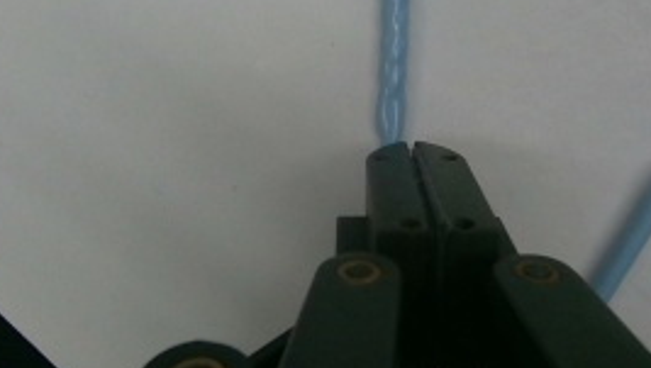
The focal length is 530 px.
- What's the z-distance of the surface at (513, 196) from the camera? (Unit: centimeters) Round it.
- 10 centimetres.
- I'm wondering how far the surface at (540, 198) is from the surface at (57, 84). (Unit: centimeters) Round it.
- 11 centimetres.
- From the surface at (137, 32), how far is the surface at (396, 132)? (Unit: centimeters) Round it.
- 6 centimetres.
- Find the depth of the surface at (110, 132). (Unit: centimeters) Round it.
- 12 centimetres.
- Please tell me the depth of the surface at (540, 198) as seen from the camera. (Unit: centimeters) Round it.
- 10 centimetres.
- I want to know how far the surface at (303, 222) is from the camera. (Unit: centimeters) Round it.
- 11 centimetres.
- Estimate the real-world distance between the surface at (110, 132) and the surface at (303, 222). (Unit: centimeters) Round it.
- 5 centimetres.
- how far away is the surface at (57, 84) from the camera in this shot
(Unit: centimeters) Round it.
- 13 centimetres.
